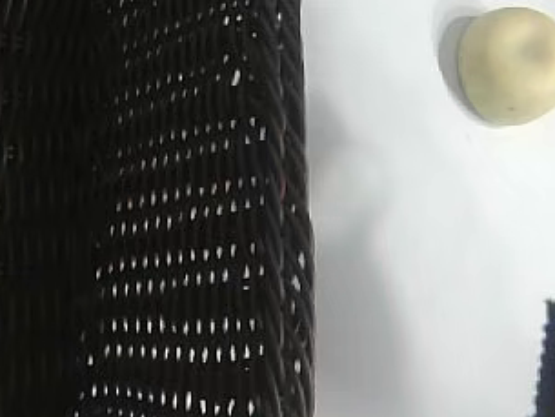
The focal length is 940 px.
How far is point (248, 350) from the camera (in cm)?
30.9
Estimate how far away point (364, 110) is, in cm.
55.8
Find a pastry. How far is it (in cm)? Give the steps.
Location: (519, 64)
Edge pixels: (516, 8), (516, 124)
Size in the image = 124 − 8 = 116 px
Real size ≈ 7.8 cm
Distance = focal length × real size ÷ size in the image = 940 × 7.8 ÷ 116 = 63.2 cm
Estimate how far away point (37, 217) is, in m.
0.376
